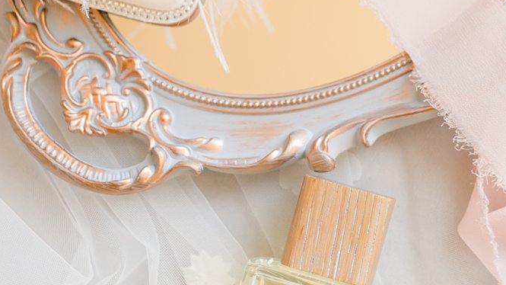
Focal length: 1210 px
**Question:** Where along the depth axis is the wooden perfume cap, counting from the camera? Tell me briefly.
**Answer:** Roughly 17.0 inches from the viewpoint.

